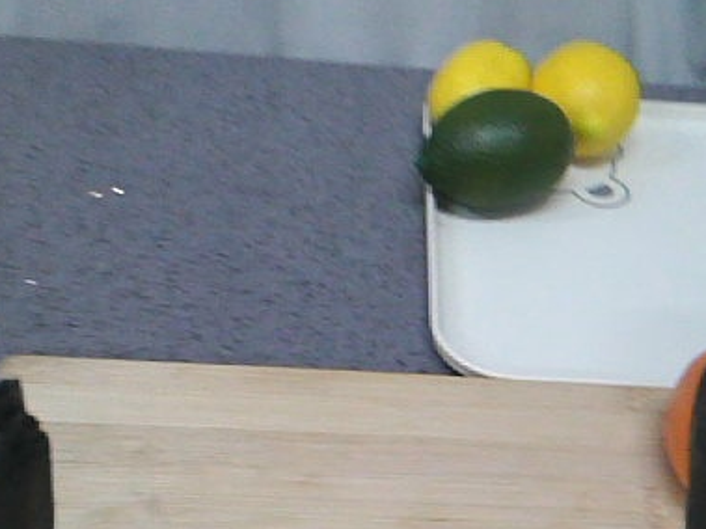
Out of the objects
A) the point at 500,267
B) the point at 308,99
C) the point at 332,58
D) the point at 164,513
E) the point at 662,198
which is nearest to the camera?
the point at 164,513

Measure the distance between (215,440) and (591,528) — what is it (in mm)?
147

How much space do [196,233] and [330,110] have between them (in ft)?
0.524

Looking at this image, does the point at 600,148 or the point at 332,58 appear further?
the point at 332,58

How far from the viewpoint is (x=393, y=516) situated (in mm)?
338

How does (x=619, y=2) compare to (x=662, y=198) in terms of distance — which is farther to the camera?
(x=619, y=2)

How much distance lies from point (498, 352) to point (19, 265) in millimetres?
239

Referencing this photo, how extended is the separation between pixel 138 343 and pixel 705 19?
45.5 cm

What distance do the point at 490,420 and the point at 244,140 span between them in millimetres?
269

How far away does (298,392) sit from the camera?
15.01 inches

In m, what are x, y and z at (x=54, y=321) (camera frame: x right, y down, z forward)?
(-0.138, 0.026, 0.431)

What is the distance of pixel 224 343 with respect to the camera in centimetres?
42.4

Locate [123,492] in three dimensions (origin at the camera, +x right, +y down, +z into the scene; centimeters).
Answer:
(-8.3, 8.3, 34.0)

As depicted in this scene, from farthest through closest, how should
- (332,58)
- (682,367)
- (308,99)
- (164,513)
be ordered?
(332,58) > (308,99) > (682,367) > (164,513)

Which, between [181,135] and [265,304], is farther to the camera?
[181,135]

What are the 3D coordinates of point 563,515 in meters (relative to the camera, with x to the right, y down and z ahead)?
(0.079, 0.094, 0.343)

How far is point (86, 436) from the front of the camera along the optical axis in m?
0.359

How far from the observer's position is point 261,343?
16.75 inches

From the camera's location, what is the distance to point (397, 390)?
0.385m

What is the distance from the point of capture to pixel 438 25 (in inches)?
25.22

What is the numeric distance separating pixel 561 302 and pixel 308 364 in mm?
136

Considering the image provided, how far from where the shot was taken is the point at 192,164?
0.544 m

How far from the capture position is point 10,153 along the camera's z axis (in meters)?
0.542
